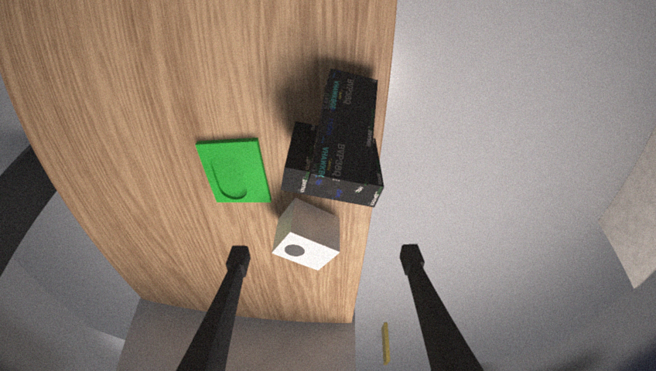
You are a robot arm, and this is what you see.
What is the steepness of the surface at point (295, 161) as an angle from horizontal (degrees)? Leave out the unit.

90

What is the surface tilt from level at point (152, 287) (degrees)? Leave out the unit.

0

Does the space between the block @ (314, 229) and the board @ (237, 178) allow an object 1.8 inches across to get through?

no

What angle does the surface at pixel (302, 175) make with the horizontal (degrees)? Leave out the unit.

2

